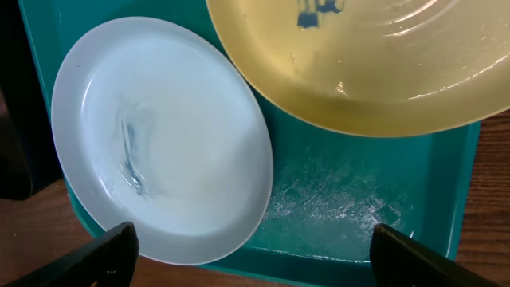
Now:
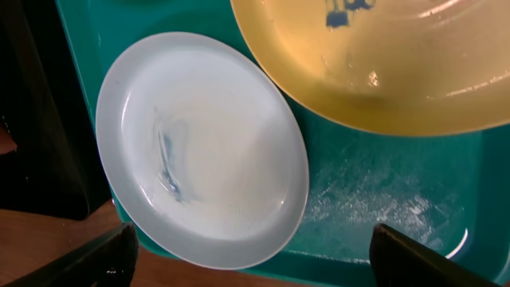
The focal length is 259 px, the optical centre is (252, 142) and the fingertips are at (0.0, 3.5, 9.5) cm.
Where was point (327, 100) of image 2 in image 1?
[296, 99]
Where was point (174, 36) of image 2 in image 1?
[142, 21]
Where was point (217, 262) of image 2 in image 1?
[179, 258]
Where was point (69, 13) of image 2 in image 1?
out of view
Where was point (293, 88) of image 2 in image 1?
[263, 84]
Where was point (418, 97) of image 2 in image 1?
[381, 101]
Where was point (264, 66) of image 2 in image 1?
[234, 60]
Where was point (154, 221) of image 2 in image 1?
[113, 214]
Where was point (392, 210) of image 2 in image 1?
[350, 208]
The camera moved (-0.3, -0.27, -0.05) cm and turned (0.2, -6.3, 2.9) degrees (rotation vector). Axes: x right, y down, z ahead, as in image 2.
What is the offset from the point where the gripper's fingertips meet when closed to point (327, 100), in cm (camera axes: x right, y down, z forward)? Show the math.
Same point in image 1: (296, 99)
Lens distortion: small
Without the rotation = (296, 99) rotated by (-0.2, 6.3, -2.9) degrees = (324, 96)
Parallax in y = 96 − 100 = -4 px, too small to triangulate
Estimated depth ≈ 15.2 cm
Right of the camera = (x − centre x) × depth ÷ focal length = (327 − 252) × 15.2 ÷ 259 = 4.4 cm
Down from the camera = (y − centre y) × depth ÷ focal length = (100 − 142) × 15.2 ÷ 259 = -2.5 cm
Offset = (right, down, depth) − fingertips = (4.4, -2.5, 15.2) − (0.0, 3.5, 9.5) = (4.4, -6.0, 5.7) cm
Between the fingers? no
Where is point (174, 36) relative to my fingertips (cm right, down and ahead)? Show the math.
Same point in image 1: (142, 21)
Lens distortion: small
Without the rotation = (142, 21) rotated by (-0.2, 6.3, -2.9) degrees = (169, 32)
Parallax in x = 169 − 174 = -5 px, too small to triangulate
Estimated depth ≈ 17.7 cm
Right of the camera = (x − centre x) × depth ÷ focal length = (174 − 252) × 17.7 ÷ 259 = -5.3 cm
Down from the camera = (y − centre y) × depth ÷ focal length = (36 − 142) × 17.7 ÷ 259 = -7.2 cm
Offset = (right, down, depth) − fingertips = (-5.3, -7.2, 17.7) − (0.0, 3.5, 9.5) = (-5.3, -10.7, 8.2) cm
Between the fingers? no
